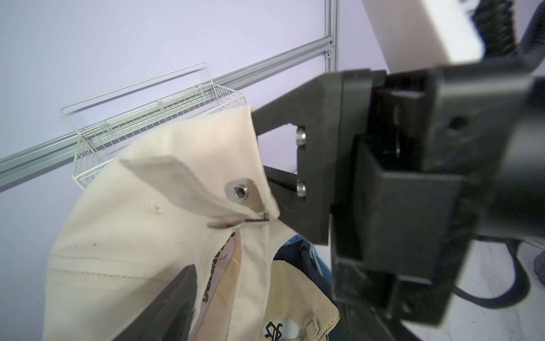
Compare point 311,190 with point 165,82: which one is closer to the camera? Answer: Point 311,190.
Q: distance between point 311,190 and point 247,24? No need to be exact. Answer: Roughly 50 cm.
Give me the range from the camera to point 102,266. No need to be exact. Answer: Roughly 9 cm.
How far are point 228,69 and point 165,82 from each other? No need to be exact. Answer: Roughly 15 cm.
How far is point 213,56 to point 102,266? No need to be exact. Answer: Roughly 44 cm.
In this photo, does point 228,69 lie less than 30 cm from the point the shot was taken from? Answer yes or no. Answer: No.
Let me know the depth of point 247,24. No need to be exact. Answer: Roughly 45 cm.
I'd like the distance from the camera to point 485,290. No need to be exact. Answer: Roughly 38 cm.
